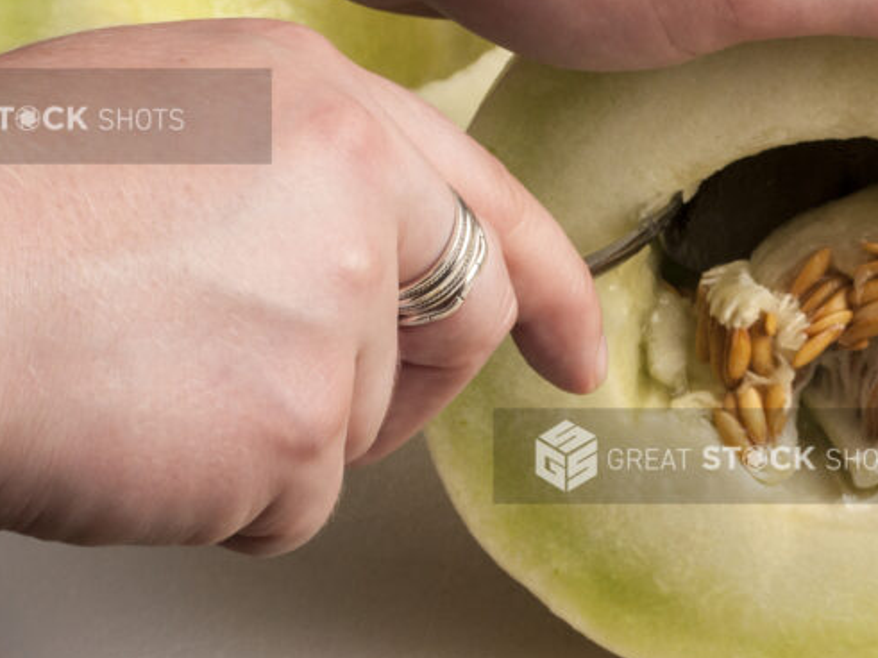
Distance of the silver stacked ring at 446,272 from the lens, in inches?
20.1 in
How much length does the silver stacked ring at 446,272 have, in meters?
0.020 m
